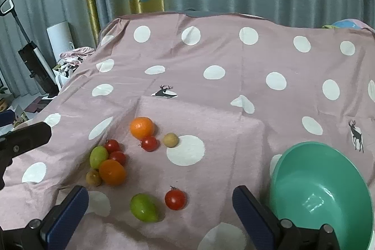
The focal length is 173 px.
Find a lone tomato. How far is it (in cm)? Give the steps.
Position in the image: (175, 199)
Edge pixels: (170, 209), (181, 189)
Apparent size = √((181 - 170)² + (209 - 189)²) = 23 px
Actual size ≈ 3.0 cm
Distance = focal length · actual size / apparent size = 173 · 3.0 / 23 = 22.6 cm
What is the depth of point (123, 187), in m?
0.267
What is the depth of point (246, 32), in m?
0.452
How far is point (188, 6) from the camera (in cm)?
75.7
